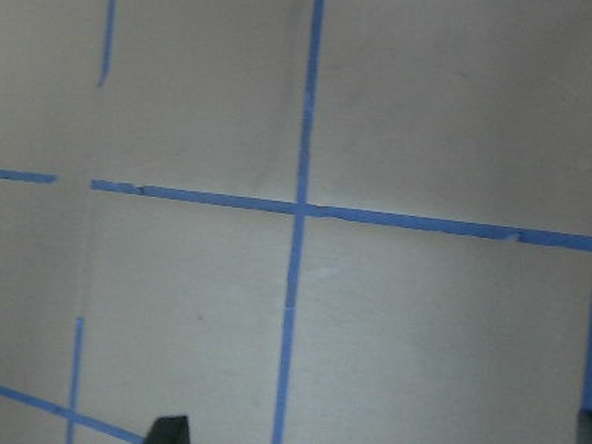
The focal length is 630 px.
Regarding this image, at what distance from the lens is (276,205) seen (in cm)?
54.9

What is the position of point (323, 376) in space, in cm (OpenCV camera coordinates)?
(2.3, 12.6, 52.3)

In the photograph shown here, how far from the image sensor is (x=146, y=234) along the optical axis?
2.049 ft

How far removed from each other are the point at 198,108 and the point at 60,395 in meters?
0.336

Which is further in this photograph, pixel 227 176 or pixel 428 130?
pixel 227 176

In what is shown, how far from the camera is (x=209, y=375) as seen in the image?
1.913 feet

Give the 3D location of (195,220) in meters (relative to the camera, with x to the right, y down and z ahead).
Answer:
(-0.092, -0.001, 0.594)

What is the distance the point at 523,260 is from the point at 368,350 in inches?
5.53

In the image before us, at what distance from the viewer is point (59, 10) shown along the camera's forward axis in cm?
69.3

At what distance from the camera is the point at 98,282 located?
656 millimetres

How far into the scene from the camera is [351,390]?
1.673 feet

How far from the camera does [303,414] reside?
532 mm

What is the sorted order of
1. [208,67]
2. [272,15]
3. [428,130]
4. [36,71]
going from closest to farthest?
[428,130] < [272,15] < [208,67] < [36,71]

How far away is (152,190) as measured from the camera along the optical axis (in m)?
0.621

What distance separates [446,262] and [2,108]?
1.791ft

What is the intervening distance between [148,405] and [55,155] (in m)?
0.281

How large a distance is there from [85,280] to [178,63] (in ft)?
0.794

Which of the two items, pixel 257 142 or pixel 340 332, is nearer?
pixel 340 332

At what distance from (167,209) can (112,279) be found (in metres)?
0.097

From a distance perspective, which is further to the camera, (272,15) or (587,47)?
(272,15)

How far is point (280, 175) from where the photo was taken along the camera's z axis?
0.547 m

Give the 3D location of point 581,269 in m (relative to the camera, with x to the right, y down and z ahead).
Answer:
(0.194, 0.033, 0.422)

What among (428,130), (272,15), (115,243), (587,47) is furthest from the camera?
(115,243)
